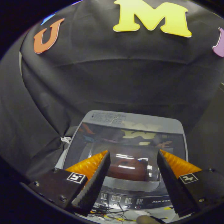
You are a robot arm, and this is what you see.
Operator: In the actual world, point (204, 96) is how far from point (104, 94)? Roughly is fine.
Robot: About 68 cm, straight-line.
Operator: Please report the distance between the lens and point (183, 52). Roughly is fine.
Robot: It's about 30 cm away.
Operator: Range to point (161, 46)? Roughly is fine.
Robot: Roughly 32 cm.
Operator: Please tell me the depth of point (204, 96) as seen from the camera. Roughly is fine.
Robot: Roughly 45 cm.
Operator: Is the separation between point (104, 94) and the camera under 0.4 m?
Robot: no
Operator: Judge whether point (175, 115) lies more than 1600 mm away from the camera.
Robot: no
